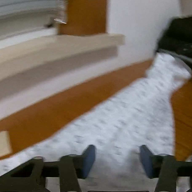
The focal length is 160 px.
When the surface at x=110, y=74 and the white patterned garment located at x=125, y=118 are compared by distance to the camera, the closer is the white patterned garment located at x=125, y=118.
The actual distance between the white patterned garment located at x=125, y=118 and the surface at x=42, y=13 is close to 29.0 centimeters.
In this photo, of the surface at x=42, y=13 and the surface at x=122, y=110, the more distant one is the surface at x=42, y=13.
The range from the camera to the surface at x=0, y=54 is 24.6 centimeters.
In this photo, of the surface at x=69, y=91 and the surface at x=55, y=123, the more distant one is the surface at x=69, y=91.
